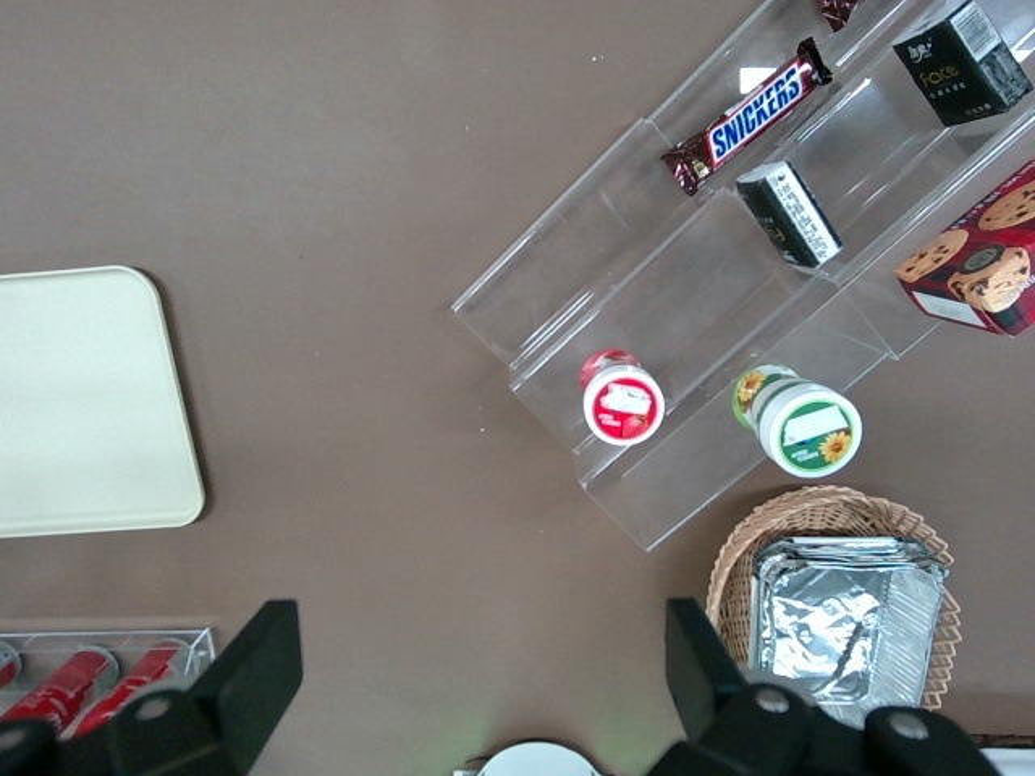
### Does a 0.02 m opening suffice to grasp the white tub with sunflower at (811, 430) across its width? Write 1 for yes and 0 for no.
0

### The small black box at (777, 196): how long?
~0.080 m

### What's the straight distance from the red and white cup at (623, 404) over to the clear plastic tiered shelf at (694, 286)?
~0.240 m

